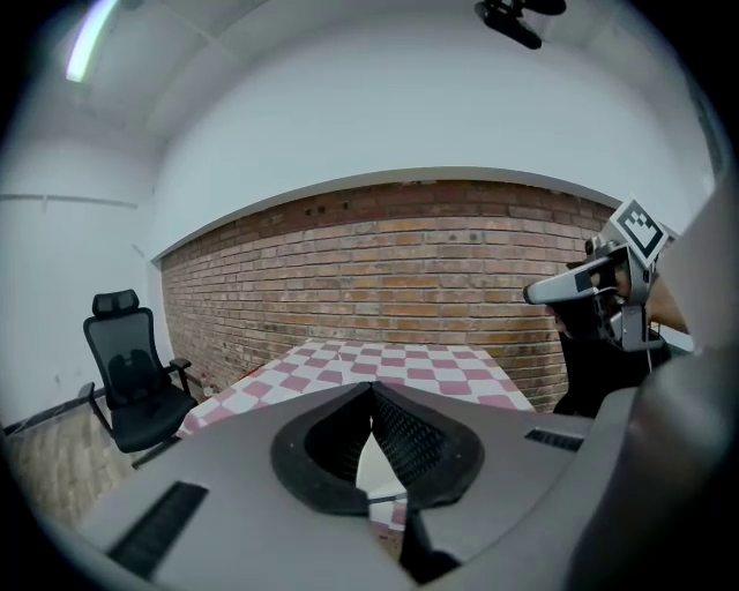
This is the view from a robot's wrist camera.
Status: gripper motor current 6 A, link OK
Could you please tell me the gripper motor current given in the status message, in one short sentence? The gripper motor current is 6 A.
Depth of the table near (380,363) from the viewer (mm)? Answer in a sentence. The estimated depth of the table near (380,363) from the camera is 588 millimetres.
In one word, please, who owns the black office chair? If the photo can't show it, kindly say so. Unknown
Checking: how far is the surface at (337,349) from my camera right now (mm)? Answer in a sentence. In camera coordinates, the surface at (337,349) has a depth of 714 millimetres.
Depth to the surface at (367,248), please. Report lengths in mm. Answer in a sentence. From where the picture was taken, the surface at (367,248) is about 732 millimetres away.
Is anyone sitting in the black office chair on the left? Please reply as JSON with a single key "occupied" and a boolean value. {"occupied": false}
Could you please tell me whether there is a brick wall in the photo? Yes, there is.
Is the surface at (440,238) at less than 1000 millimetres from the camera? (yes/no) yes
